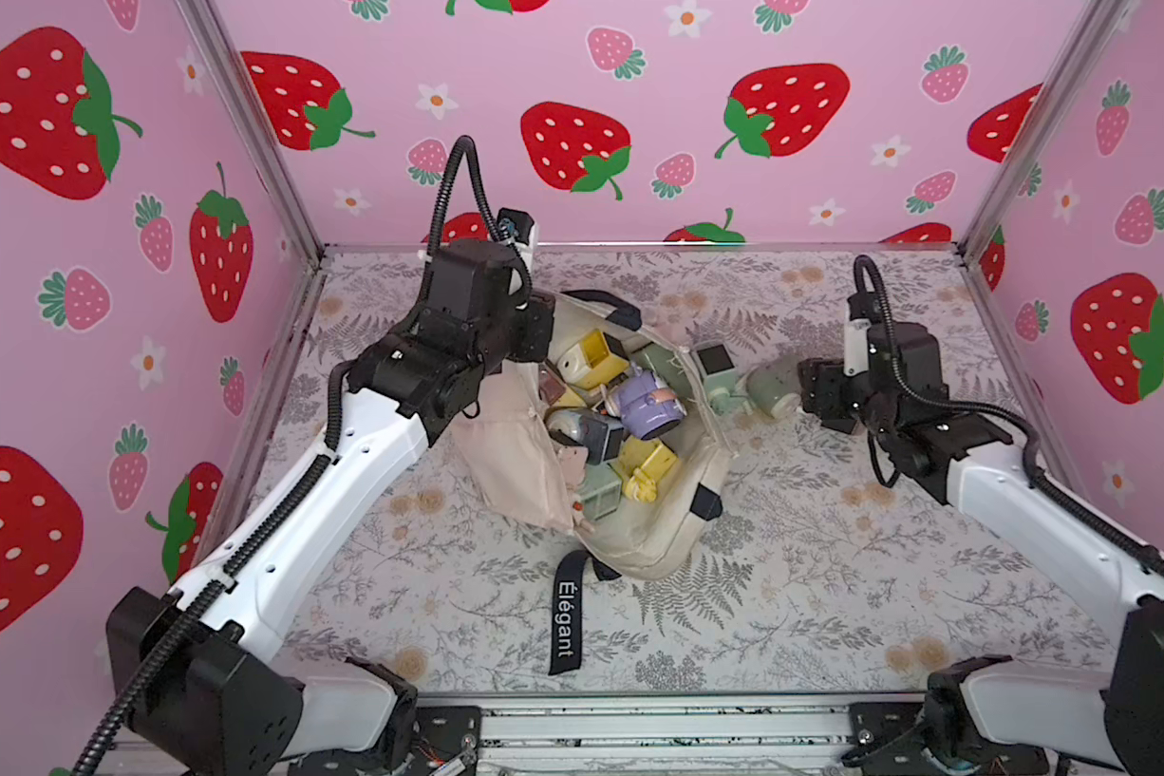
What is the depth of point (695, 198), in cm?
119.0
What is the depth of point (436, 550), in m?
0.896
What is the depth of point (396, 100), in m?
1.048
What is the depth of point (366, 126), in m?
1.091
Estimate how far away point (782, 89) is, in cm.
104.2
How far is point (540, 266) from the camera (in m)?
1.212
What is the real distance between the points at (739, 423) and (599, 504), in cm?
26.2
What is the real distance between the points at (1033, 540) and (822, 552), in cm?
39.4
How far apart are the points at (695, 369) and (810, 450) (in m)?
0.203
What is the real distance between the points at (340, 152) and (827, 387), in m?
0.821
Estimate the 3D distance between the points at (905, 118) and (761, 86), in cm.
23.6
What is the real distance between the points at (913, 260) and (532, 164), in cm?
69.0
